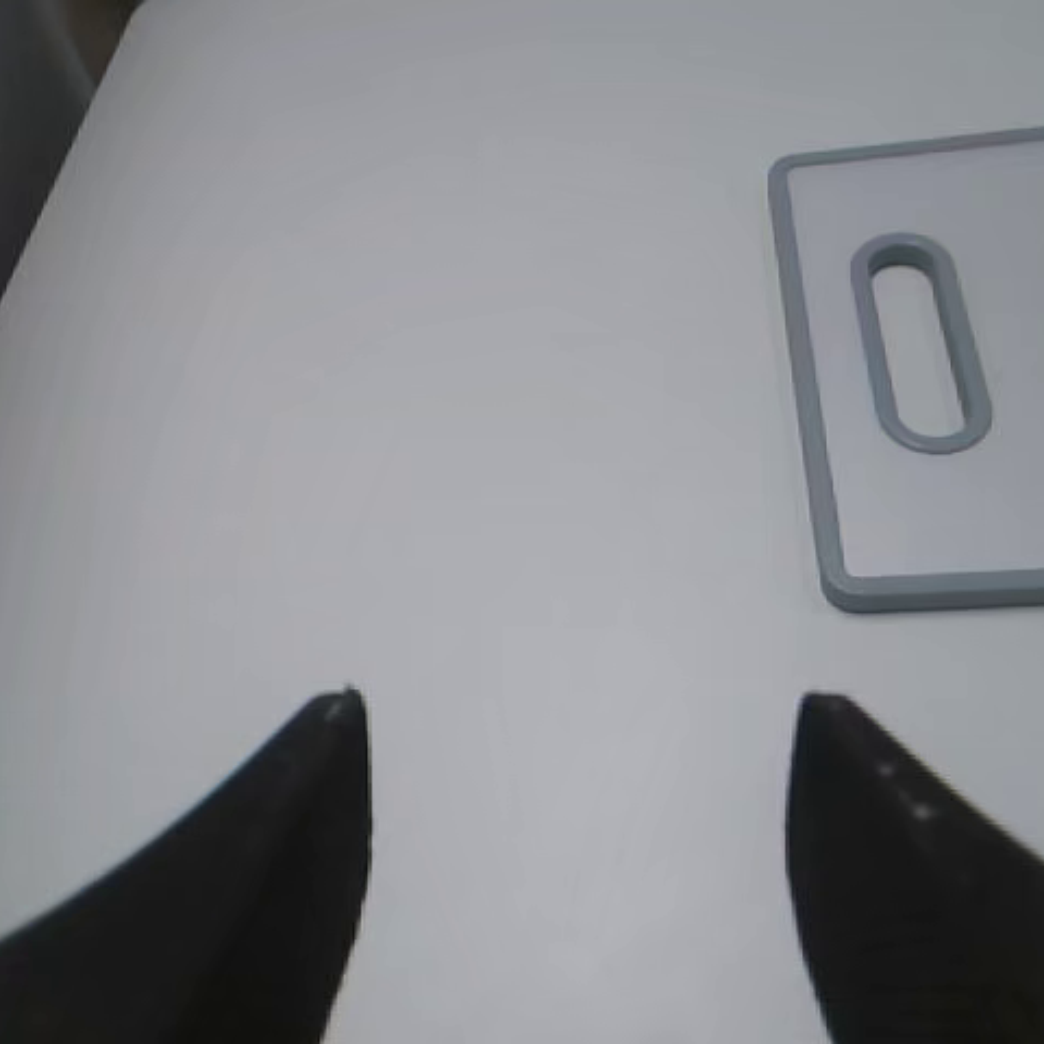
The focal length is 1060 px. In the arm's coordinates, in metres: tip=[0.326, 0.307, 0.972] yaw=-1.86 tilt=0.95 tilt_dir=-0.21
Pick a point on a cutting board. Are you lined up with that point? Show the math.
Cutting board: pixel (1021, 412)
Where the gripper would land if lowered vertically: (644, 1039)
Error right in the picture ≈ 0.145 m
Error up in the picture ≈ 0.205 m
Picture right, in the arm's axes = (cos(yaw), sin(yaw)) = (cos(-1.86), sin(-1.86)) = (-0.285, -0.958)
Picture up, in the arm's axes = (-sin(yaw), cos(yaw)) = (0.958, -0.285)
Move = error right * picture right + error up * picture up = 0.145 * (-0.285, -0.958) + 0.205 * (0.958, -0.285) = (0.155, -0.197) m
Goal = tip + move = (0.326, 0.307) + (0.155, -0.197) = (0.481, 0.110) m
Length of the move = sqrt(0.155^2 + (-0.197)^2) = 0.251 m
Lined up (within 0.02 m)? 0.251 >= 0.02, so no
